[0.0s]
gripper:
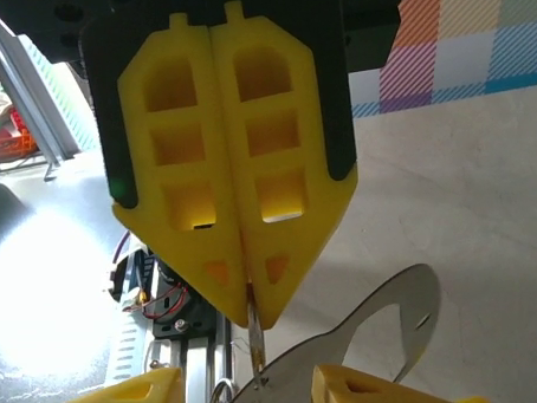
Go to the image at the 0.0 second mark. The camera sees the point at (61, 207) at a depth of 699 mm.
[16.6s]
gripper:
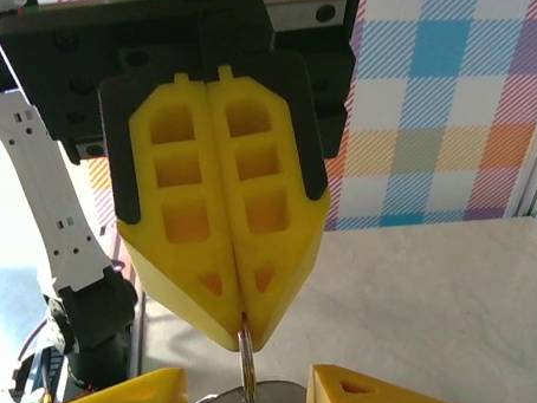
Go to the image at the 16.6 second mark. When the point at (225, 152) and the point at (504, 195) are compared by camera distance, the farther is the point at (504, 195).
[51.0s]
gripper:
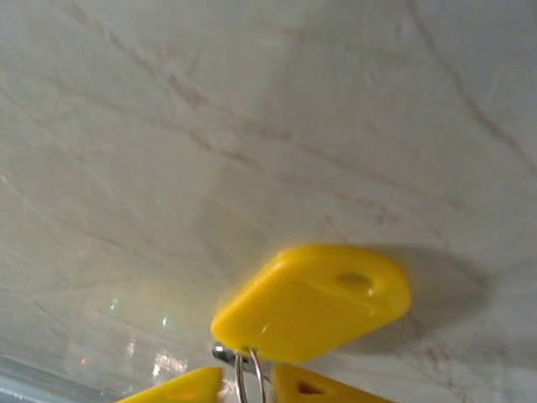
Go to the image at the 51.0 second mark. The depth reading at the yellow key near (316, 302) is 73 mm.
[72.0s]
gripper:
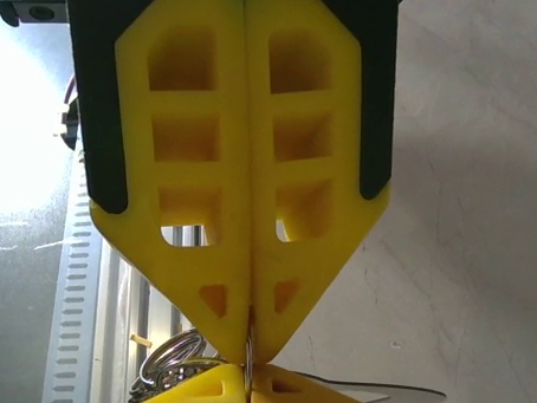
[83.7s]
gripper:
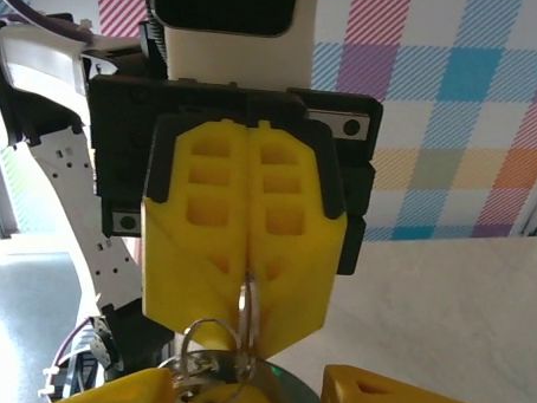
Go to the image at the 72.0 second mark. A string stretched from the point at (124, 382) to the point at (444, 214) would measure 328 mm.
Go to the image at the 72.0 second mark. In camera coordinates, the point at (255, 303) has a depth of 80 mm.
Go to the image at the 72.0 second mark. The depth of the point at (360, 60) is 77 mm.
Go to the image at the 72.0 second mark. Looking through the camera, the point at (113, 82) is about 68 mm away.
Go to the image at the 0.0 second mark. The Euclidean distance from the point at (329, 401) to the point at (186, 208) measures 46 mm.
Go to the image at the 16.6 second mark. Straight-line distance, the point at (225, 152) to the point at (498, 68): 810 mm.
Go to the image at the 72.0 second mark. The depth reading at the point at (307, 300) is 82 mm.
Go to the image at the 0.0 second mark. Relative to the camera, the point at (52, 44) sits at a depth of 117 mm.
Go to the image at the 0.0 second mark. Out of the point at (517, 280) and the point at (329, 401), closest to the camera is the point at (329, 401).
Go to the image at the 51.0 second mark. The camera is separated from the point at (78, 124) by 54 mm.
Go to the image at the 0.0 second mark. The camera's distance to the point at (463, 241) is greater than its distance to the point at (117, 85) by 445 mm.
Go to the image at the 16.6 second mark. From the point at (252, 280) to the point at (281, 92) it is 47 mm.
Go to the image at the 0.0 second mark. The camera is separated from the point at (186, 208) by 96 mm.
